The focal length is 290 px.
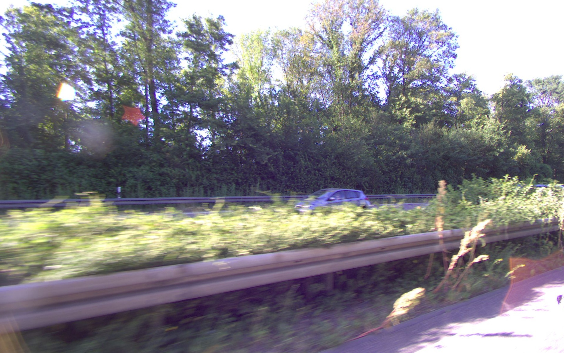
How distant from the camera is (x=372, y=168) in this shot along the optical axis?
3020 centimetres

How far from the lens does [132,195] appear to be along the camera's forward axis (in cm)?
1614

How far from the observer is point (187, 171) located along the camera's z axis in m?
18.6

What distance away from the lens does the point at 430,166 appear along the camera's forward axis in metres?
32.5

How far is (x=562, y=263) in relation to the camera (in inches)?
215

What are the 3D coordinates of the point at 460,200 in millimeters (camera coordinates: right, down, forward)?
(4264, 513, 6994)

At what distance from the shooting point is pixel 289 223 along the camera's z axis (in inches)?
127

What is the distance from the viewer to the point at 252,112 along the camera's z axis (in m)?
18.2

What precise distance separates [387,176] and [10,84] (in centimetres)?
2847

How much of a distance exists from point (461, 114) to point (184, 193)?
51.4 meters

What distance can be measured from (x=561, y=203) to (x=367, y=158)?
62.7 ft

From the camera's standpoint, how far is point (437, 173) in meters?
32.5

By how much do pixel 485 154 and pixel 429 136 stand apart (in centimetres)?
747

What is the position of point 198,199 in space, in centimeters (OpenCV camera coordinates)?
(-505, 118, 1698)

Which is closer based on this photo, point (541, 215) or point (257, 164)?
point (541, 215)

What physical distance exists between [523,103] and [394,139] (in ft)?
102

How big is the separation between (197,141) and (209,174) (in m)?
2.52

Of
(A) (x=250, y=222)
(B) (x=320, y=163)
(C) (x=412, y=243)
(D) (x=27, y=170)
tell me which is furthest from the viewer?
(B) (x=320, y=163)

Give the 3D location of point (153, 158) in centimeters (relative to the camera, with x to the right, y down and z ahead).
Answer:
(-827, -123, 1831)

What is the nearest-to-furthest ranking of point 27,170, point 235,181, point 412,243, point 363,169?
point 412,243, point 27,170, point 235,181, point 363,169

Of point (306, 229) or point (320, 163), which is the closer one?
point (306, 229)

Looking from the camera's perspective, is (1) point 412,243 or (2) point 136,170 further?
(2) point 136,170

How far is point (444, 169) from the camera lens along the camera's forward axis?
111 ft
